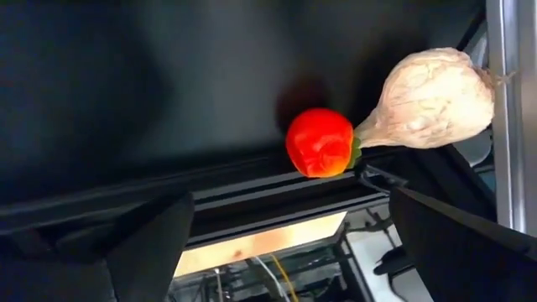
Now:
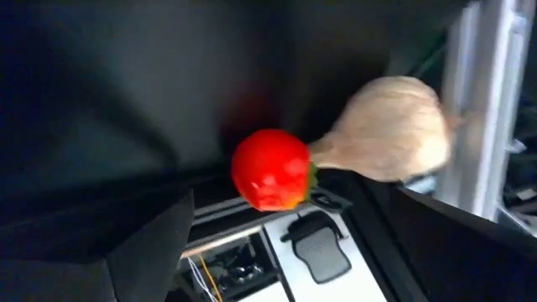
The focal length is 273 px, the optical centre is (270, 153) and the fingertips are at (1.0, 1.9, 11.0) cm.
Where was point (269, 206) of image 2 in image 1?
[314, 171]
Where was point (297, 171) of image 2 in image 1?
[338, 139]
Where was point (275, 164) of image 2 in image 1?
[318, 132]
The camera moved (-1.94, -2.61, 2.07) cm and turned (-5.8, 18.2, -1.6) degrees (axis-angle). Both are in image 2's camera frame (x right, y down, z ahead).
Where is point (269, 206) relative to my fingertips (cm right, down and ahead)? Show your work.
In image 1: (314, 171)
Lens distortion: small
Without the rotation = (314, 171) rotated by (5.8, -18.2, 1.6) degrees = (226, 143)
Parallax in y = 143 - 206 = -63 px
Pixels from centre = 143 - 153 = -10 px
Depth = (focal length · move down - pixels from centre · move ahead) / parallax = (273 · (-2.61) - (-10) · 2.07) / (-63) = (-712.53 - (-20.7)) / (-63) = -691.83 / (-63) = 11.0 cm
Right of the camera = (x - centre x) · depth / focal length = (269 - 270) · 11.0 / 273 = 0.0 cm
Down from the camera = (y - centre y) · depth / focal length = (206 - 153) · 11.0 / 273 = 2.1 cm
From the fingertips = (right, down, depth) - fingertips = (0.0, 2.1, 11.0) - (1.0, 1.9, 11.0) = (-1.0, 0.2, 0.0) cm
Would closing now pinch that exact spot? yes
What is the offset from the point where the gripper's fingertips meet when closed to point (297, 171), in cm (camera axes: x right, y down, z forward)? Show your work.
In image 1: (338, 139)
Lens distortion: small
Without the rotation = (338, 139) rotated by (5.8, -18.2, 1.6) degrees = (251, 112)
Parallax in y = 112 - 171 = -59 px
Pixels from centre = 112 - 153 = -41 px
Depth = (focal length · move down - pixels from centre · move ahead) / parallax = (273 · (-2.61) - (-41) · 2.07) / (-59) = (-712.53 - (-84.87)) / (-59) = -627.66 / (-59) = 10.6 cm
Right of the camera = (x - centre x) · depth / focal length = (297 - 270) · 10.6 / 273 = 1.0 cm
Down from the camera = (y - centre y) · depth / focal length = (171 - 153) · 10.6 / 273 = 0.7 cm
From the fingertips = (right, down, depth) - fingertips = (1.0, 0.7, 10.6) - (1.0, 1.9, 11.0) = (0.0, -1.2, -0.4) cm
Would closing now pinch that exact spot? maybe
